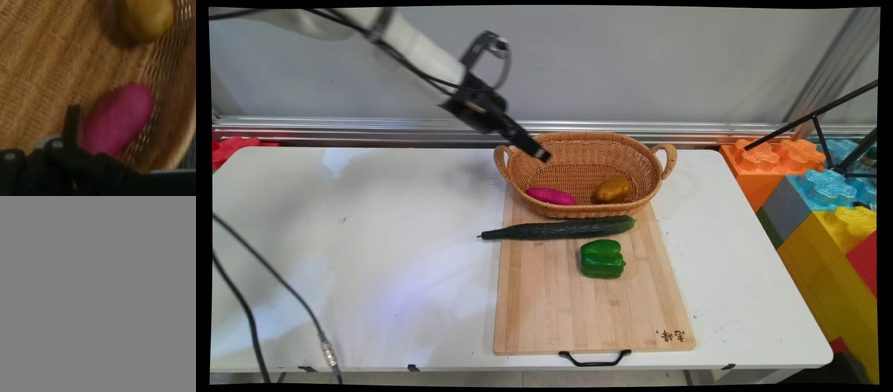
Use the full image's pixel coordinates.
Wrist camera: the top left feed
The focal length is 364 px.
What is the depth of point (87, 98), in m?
0.364
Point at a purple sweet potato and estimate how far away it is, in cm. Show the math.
Location: (118, 118)
Endpoints: (98, 102), (136, 136)
Apparent span = √((136 - 98)² + (136 - 102)²) = 51 px
Physical span ≈ 4.8 cm
Depth = focal length × physical span / apparent span = 364 × 4.8 / 51 = 34.3 cm
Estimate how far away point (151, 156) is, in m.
0.316
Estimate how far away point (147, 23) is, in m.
0.358
